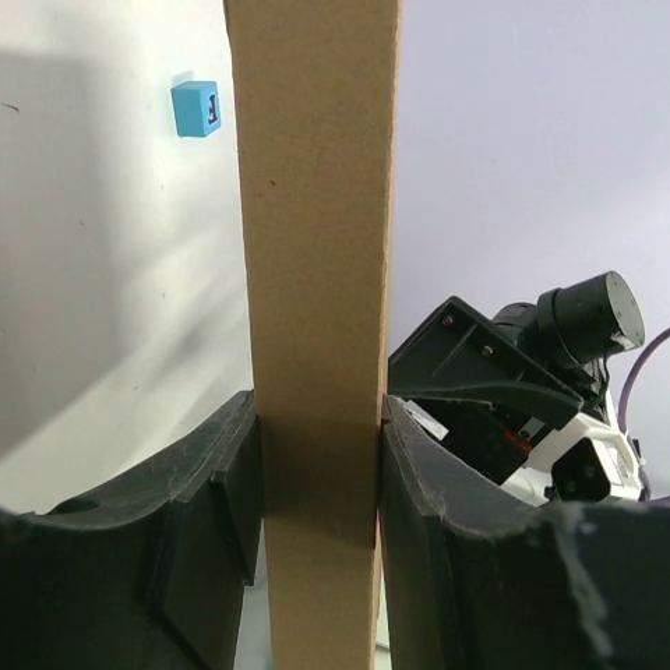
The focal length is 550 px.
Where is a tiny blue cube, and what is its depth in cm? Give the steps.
Location: (197, 103)
Endpoints: (175, 108), (219, 108)
Apparent size = 219 - 175 = 44 px
Real size ≈ 3.0 cm
Distance from the camera = focal length * real size / apparent size = 550 * 3.0 / 44 = 37.5 cm
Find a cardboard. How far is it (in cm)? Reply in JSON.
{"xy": [314, 63], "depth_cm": 9.2}
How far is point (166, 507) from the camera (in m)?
0.072
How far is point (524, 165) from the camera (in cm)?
77.0
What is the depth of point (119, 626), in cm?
5.8
